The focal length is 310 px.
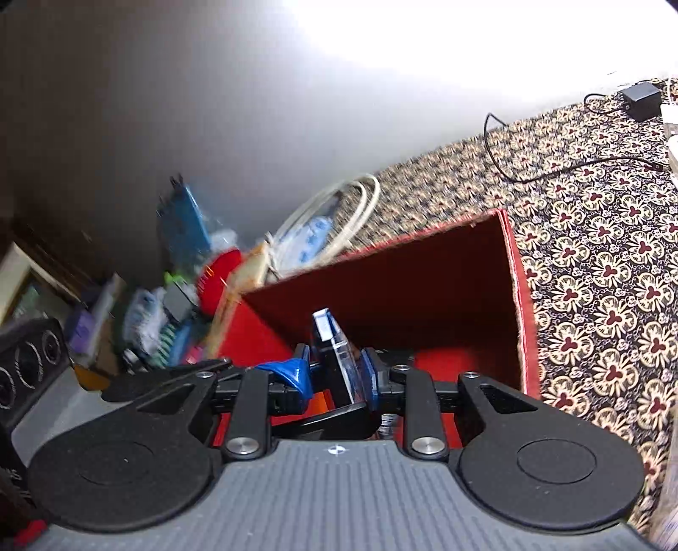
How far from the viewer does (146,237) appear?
3.412 feet

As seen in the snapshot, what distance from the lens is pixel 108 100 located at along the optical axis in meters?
0.573

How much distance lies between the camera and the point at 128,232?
3.458ft

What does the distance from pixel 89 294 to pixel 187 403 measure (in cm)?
122.9

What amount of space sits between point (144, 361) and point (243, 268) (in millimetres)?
388

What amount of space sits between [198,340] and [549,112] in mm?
831

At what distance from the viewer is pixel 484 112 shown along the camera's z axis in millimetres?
431

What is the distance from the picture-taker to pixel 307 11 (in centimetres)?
36.9

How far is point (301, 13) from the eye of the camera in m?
0.374

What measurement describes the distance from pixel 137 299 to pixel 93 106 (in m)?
0.579

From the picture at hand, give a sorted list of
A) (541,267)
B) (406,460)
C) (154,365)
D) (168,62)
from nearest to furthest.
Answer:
(406,460) → (541,267) → (168,62) → (154,365)

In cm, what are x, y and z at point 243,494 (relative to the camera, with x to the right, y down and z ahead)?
(-1.6, 3.7, 4.3)

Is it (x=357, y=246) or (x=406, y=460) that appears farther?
(x=357, y=246)

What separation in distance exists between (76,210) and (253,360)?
136.4cm

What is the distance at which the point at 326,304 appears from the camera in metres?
0.312

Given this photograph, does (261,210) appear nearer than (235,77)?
No

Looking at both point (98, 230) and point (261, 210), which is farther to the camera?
point (98, 230)

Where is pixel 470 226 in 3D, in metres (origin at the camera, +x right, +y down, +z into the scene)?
(0.088, -0.035, 0.196)

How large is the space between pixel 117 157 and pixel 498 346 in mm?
1034

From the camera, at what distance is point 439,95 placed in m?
0.435

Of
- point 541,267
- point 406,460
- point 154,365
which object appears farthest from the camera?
point 154,365

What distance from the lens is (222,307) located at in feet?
2.012

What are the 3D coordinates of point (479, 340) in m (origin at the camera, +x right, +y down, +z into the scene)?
(0.131, 0.057, 0.268)
